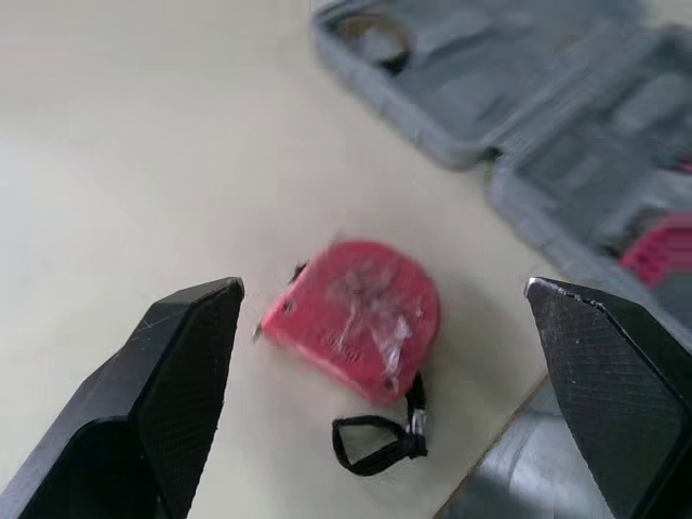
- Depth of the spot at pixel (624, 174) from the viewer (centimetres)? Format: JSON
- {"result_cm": 22.2}
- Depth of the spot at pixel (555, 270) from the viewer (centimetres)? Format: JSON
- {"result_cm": 19.5}
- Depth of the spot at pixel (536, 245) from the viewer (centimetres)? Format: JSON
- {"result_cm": 19.4}
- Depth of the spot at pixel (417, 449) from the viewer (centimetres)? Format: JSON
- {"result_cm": 15.2}
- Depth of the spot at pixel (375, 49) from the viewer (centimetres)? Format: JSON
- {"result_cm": 23.3}
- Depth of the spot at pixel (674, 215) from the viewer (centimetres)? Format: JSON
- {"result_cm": 20.0}
